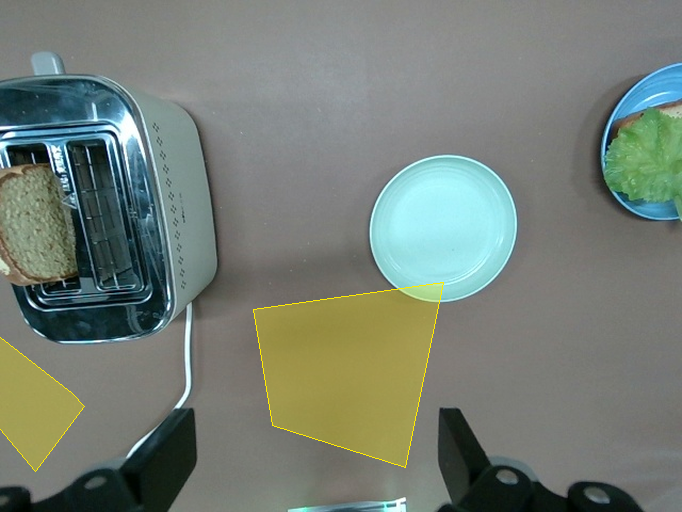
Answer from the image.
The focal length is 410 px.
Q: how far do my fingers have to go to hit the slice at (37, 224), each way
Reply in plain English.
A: To get to the slice at (37, 224): 26.6 centimeters left, 7.7 centimeters up and 21.1 centimeters forward.
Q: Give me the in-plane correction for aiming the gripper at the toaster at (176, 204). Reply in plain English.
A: 16.2 centimeters left and 9.7 centimeters up to line up with the toaster at (176, 204).
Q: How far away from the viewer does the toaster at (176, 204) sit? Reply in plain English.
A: The depth is 42.0 centimeters.
